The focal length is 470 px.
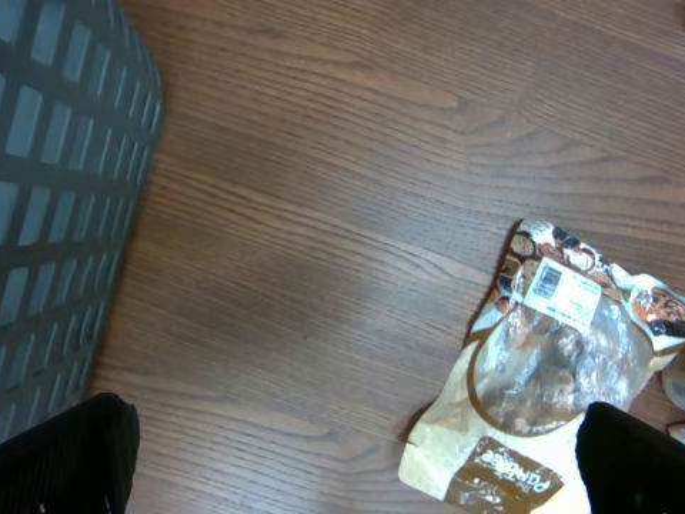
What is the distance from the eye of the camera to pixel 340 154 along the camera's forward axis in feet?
1.196

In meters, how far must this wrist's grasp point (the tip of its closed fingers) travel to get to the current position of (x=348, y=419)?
0.297

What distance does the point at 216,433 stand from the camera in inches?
14.75

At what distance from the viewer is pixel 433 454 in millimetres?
352

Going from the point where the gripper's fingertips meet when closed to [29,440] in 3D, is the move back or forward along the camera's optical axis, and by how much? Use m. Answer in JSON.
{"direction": "back", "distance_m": 0.024}

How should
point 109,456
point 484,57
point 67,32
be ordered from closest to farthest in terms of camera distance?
1. point 109,456
2. point 67,32
3. point 484,57

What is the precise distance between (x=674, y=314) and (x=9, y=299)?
421 millimetres

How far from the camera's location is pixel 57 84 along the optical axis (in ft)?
0.656

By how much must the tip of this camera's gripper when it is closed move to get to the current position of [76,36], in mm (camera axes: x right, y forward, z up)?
(-118, 109, 130)

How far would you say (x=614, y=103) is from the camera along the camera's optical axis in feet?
1.201

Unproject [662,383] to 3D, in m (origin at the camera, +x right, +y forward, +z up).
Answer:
(0.267, 0.375, -0.105)

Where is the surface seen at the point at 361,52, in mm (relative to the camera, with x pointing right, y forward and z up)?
(15, 361, 160)

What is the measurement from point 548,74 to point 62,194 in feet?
1.150

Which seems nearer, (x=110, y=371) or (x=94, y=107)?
(x=94, y=107)

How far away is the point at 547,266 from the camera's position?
1.144 ft

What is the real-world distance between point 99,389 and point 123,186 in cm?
17.0

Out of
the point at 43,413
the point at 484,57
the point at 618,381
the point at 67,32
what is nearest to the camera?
the point at 67,32

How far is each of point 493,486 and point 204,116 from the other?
0.359 m

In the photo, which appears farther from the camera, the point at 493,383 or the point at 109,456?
the point at 493,383

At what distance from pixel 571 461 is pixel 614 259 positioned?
0.536ft

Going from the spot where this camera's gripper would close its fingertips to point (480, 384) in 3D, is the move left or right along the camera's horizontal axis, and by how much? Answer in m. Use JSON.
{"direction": "right", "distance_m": 0.105}

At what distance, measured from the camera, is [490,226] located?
14.53 inches

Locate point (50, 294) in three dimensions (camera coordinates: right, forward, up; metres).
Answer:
(-0.155, 0.249, -0.020)

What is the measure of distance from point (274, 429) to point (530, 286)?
0.231 metres

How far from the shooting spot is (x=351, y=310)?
37.1 cm

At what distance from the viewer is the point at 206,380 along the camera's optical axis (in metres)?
0.372

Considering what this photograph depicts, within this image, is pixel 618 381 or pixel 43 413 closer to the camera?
pixel 43 413
